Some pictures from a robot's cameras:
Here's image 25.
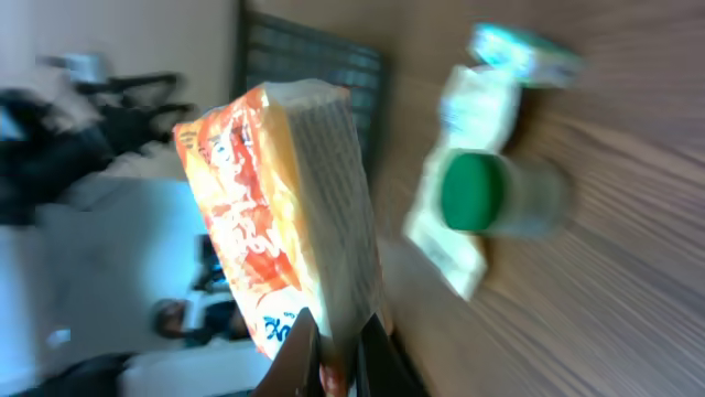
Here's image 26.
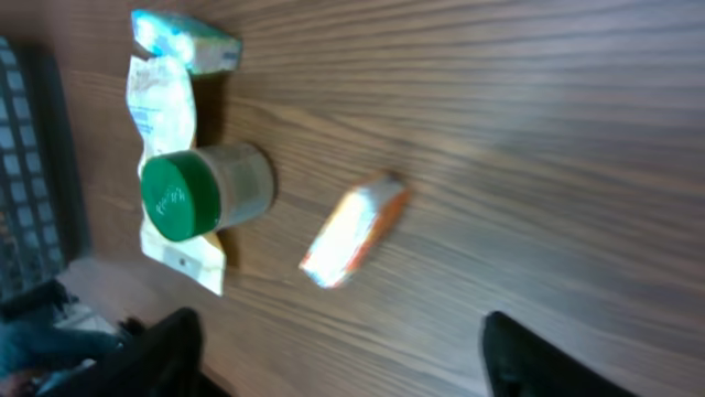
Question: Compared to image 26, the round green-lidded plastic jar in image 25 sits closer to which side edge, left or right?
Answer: Right

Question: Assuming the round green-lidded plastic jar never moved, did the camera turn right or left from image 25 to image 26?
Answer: Right

